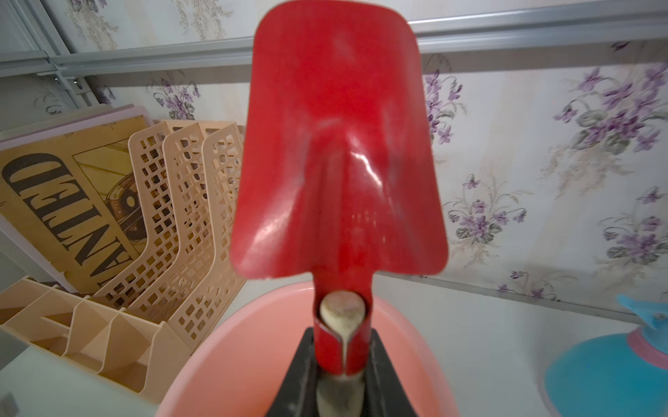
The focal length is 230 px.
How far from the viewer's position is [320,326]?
63 mm

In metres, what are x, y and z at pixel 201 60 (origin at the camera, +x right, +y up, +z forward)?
(-0.200, 0.202, 0.347)

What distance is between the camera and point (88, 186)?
0.365m

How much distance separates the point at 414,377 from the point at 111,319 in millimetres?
448

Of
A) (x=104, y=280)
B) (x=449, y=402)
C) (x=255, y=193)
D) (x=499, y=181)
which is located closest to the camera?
(x=255, y=193)

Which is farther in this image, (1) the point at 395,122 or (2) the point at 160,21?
(2) the point at 160,21

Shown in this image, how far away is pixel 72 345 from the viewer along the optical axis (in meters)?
0.352

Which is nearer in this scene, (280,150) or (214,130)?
(280,150)

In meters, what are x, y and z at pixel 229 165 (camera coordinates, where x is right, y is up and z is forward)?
(-0.190, 0.068, 0.414)

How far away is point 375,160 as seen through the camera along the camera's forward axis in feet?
0.240

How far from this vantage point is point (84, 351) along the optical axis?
36.0cm

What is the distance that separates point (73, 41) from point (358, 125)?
0.647 meters

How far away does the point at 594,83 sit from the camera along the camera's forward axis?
0.277 m

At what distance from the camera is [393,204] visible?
7.2cm

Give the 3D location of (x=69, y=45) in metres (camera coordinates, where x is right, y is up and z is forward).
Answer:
(-0.490, 0.276, 0.429)

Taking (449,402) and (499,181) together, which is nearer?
(449,402)

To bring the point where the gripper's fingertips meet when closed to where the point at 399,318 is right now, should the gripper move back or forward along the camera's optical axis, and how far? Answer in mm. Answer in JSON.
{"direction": "forward", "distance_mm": 116}

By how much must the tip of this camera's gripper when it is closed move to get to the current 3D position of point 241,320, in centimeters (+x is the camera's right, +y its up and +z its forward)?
(-9.2, -5.2, 13.0)

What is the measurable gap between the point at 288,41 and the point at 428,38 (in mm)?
270

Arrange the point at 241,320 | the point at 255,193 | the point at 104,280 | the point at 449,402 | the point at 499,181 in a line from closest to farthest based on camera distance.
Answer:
the point at 255,193 < the point at 449,402 < the point at 241,320 < the point at 499,181 < the point at 104,280

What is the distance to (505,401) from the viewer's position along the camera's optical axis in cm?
30.6

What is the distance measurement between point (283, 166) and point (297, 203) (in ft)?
0.038

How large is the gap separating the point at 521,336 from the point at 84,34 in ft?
2.873

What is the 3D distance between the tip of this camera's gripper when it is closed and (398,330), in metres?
0.136

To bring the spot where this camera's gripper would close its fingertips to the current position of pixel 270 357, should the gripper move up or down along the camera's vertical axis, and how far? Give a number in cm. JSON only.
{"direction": "down", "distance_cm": 9.7}

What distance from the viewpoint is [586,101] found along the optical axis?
0.287m

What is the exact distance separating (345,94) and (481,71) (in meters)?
0.318
